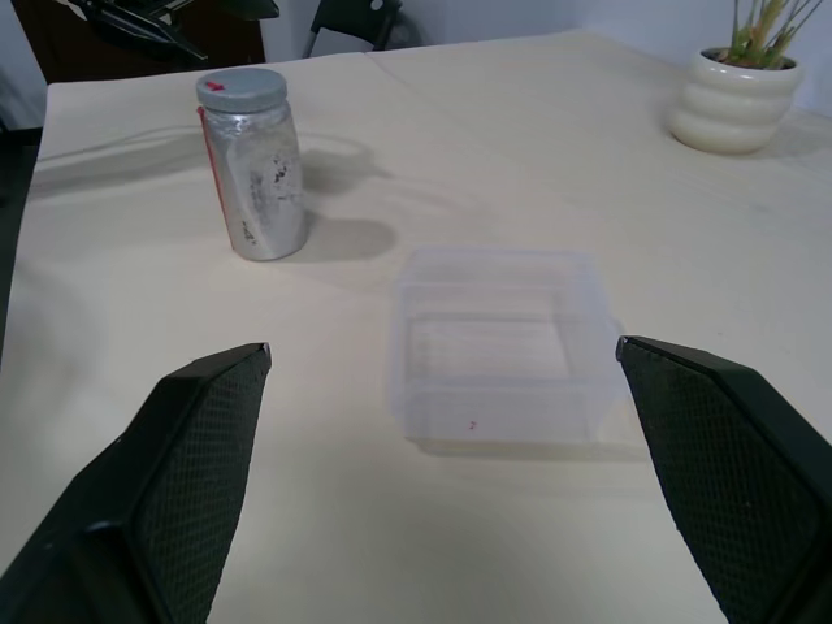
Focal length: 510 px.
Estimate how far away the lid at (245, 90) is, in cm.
27.2
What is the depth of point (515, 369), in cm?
26.6
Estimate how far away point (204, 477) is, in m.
0.070
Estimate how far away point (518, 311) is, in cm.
30.3
